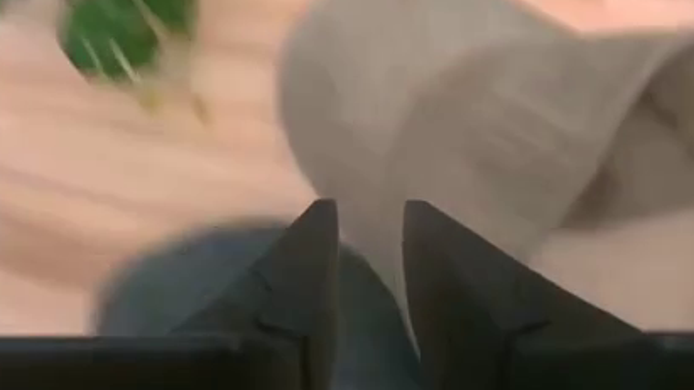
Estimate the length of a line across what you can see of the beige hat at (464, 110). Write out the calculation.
Real span ≈ 17.2 cm
Edge pixels: (303, 168), (693, 30)
Apparent span = √((693 - 303)² + (168 - 30)²) = 414 px
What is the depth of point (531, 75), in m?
0.199
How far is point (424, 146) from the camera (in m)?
0.224
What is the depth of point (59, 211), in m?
0.303
